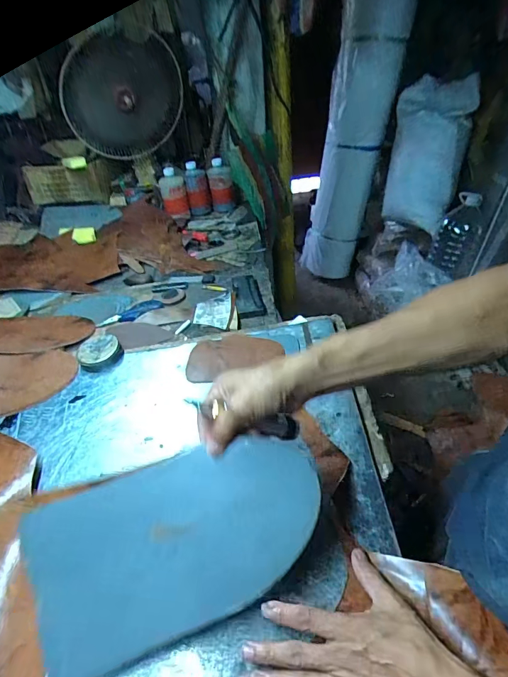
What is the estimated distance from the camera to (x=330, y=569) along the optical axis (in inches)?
16.73

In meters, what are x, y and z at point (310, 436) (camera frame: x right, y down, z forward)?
(0.076, 0.132, 0.547)

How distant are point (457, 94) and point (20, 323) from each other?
1920 mm

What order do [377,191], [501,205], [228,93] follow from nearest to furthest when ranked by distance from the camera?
[228,93] < [501,205] < [377,191]

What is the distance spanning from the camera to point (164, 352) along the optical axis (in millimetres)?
720

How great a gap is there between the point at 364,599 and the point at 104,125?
4.302ft

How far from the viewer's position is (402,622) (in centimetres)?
34.7

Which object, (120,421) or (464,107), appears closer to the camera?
(120,421)

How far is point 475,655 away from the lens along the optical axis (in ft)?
1.146

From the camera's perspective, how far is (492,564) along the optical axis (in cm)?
32.7

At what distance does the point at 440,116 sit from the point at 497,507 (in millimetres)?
1905

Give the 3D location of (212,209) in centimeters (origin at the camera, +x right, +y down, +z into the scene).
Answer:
(-12.9, -39.9, 125.1)

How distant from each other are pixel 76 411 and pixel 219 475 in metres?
0.340

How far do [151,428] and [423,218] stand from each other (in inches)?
68.55

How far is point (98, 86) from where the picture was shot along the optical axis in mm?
1071

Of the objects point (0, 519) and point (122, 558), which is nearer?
point (122, 558)

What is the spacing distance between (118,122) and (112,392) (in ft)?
3.040

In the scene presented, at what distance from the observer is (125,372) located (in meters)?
0.700

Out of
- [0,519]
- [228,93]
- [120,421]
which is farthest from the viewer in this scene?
[228,93]

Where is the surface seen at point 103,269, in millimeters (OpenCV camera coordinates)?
(-388, -178, 1038)

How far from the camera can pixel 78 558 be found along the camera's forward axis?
40.3 cm

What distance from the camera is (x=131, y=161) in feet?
4.307

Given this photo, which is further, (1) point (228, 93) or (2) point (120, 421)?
(1) point (228, 93)
